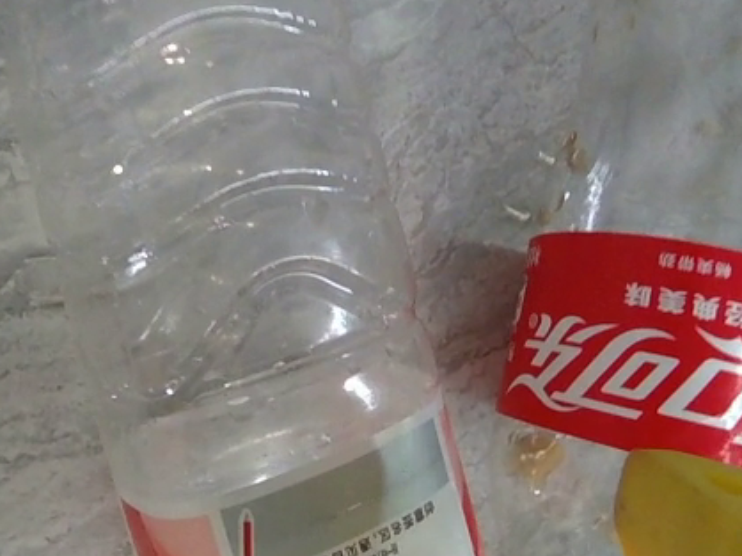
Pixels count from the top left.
Question: If you crop this photo from the bottom edge upward, is the red-and-white label at [652, 341] the last of the two to be cut away, compared with the bottle at [219, 214]?
Answer: no

Question: A guess about which side of the bottle at [219, 214] the red-and-white label at [652, 341] is on turned out correct. Which side was guessed, left or right?
Answer: right

Question: An arrow drawn on the photo from the red-and-white label at [652, 341] to the bottle at [219, 214] points which way horizontally, left or right?
Answer: left

